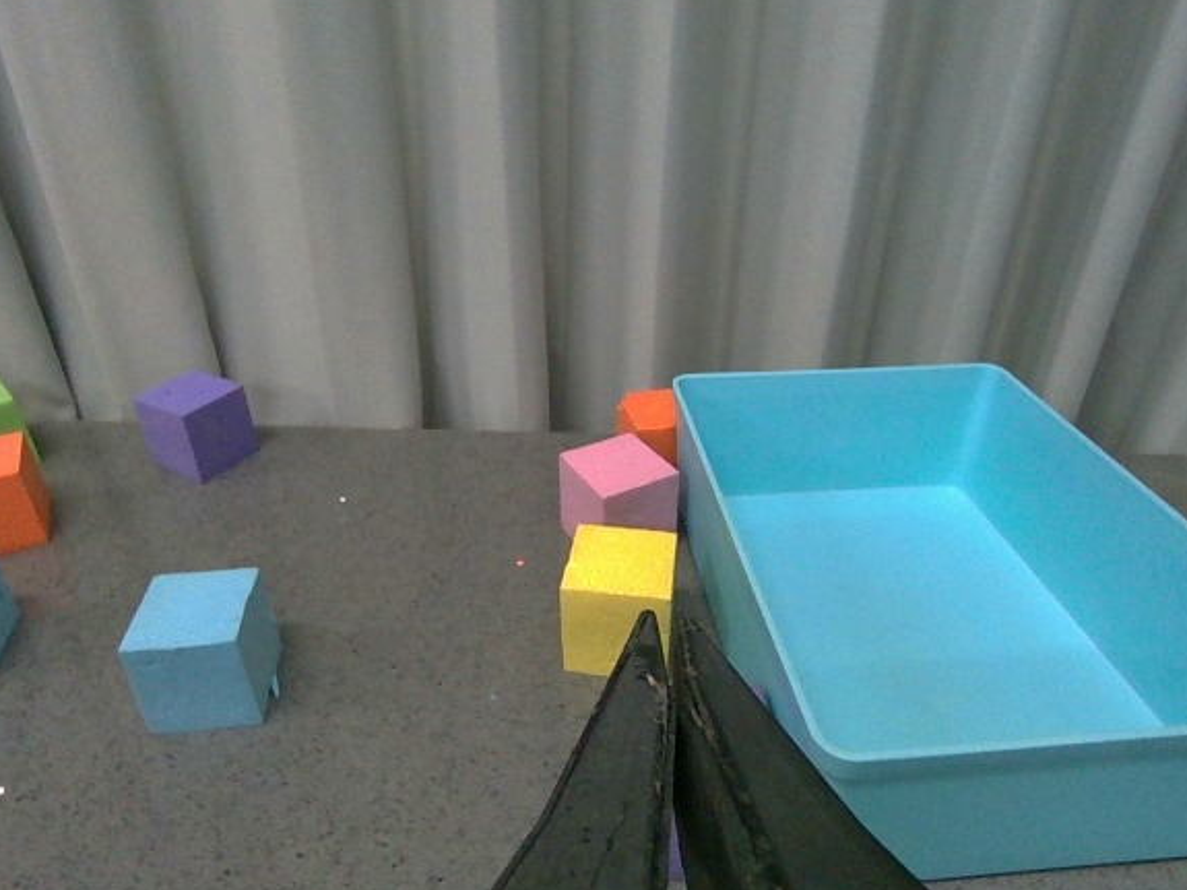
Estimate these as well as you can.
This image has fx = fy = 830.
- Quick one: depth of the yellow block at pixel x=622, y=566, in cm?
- Roughly 44.9 cm.
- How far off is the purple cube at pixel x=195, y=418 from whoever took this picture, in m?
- 0.622 m from the camera.
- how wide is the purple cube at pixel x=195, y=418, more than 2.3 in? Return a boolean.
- True
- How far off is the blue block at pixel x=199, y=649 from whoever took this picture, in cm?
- Approximately 40.2 cm.
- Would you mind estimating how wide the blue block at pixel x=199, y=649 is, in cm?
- Something like 8.5 cm.
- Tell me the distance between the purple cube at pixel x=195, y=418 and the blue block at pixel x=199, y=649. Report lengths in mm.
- Estimated: 272 mm.
